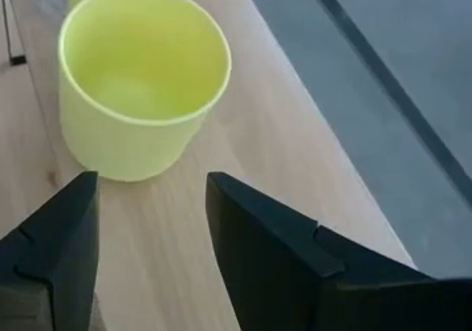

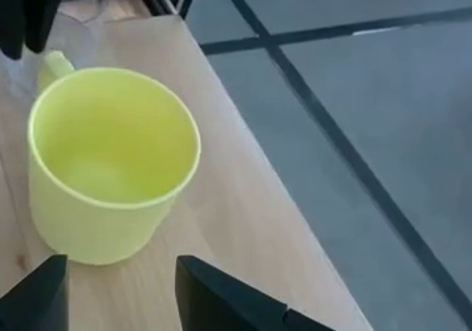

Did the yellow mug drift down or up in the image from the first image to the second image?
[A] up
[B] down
[B] down
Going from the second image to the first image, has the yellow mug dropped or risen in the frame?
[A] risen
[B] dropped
[A] risen
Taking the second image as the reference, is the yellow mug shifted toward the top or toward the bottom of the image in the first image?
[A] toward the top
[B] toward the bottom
[A] toward the top
